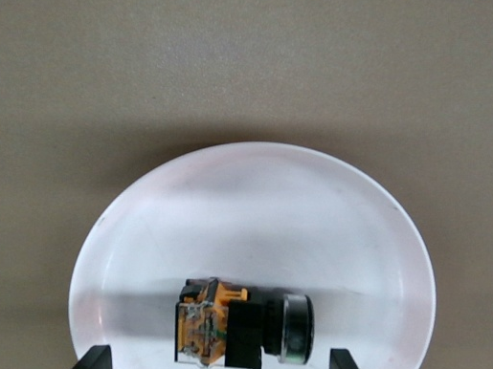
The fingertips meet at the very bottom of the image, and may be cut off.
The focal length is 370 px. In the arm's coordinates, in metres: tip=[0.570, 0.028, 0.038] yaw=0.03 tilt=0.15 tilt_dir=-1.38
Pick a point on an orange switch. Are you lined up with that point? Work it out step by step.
Orange switch: at (240, 325)
Where the gripper would land: (224, 339)
Error right in the image: about 0.008 m
Error up in the image: about 0.007 m
Image right, in the arm's axes = (cos(yaw), sin(yaw)) = (cos(0.03), sin(0.03)) = (1.000, 0.030)
Image up, in the arm's axes = (-sin(yaw), cos(yaw)) = (-0.030, 1.000)
Move = error right * image right + error up * image up = 0.008 * (1.000, 0.030) + 0.007 * (-0.030, 1.000) = (0.008, 0.007) m
New position = tip + move = (0.570, 0.028) + (0.008, 0.007) = (0.578, 0.035) m
Distance to move = sqrt(0.008^2 + 0.007^2) = 0.011 m
Lined up (within 0.02 m)? 0.011 < 0.02, so yes
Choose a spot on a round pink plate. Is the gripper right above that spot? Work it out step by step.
Round pink plate: at (257, 211)
Where the gripper would land: (224, 339)
Error right in the image: about 0.018 m
Error up in the image: about 0.056 m
Image right, in the arm's axes = (cos(yaw), sin(yaw)) = (cos(0.03), sin(0.03)) = (1.000, 0.030)
Image up, in the arm's axes = (-sin(yaw), cos(yaw)) = (-0.030, 1.000)
Move = error right * image right + error up * image up = 0.018 * (1.000, 0.030) + 0.056 * (-0.030, 1.000) = (0.016, 0.057) m
New position = tip + move = (0.570, 0.028) + (0.016, 0.057) = (0.586, 0.085) m
Distance to move = sqrt(0.016^2 + 0.057^2) = 0.059 m
Lined up (within 0.02 m)? 0.059 >= 0.02, so no
